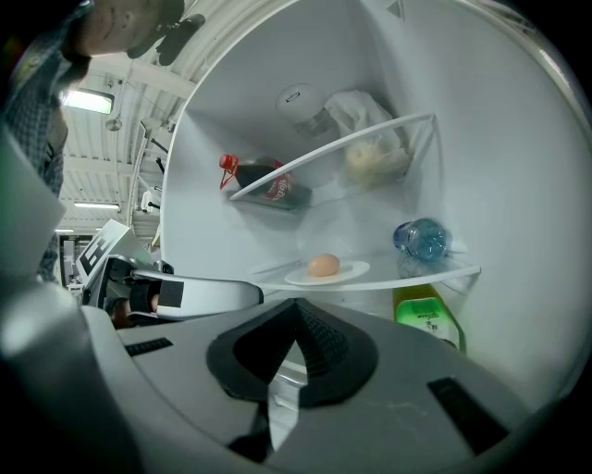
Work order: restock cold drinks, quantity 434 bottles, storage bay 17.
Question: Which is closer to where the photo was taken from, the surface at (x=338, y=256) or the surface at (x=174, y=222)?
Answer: the surface at (x=174, y=222)

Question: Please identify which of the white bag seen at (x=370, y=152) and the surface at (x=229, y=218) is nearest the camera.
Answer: the white bag seen at (x=370, y=152)

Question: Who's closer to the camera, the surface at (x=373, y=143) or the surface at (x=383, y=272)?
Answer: the surface at (x=373, y=143)

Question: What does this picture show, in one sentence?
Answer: It shows the inside of a white refrigerator with a few food and drink items on its shelves, seen from your wrist or gripper camera.

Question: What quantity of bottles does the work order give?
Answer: 434 bottles

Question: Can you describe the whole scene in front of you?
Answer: You are looking into a white fridge through a wide, rounded lens, with your gripper at the bottom of the view. The shelves hold a dark drink bottle with a red cap, a whitish plastic bag, an egg on a plate and a blue clear bottle, and a bottle with a green label sits lower down. To the left, a person in a checked shirt and a room with ceiling lights are partly visible.

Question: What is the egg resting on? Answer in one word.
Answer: Plate

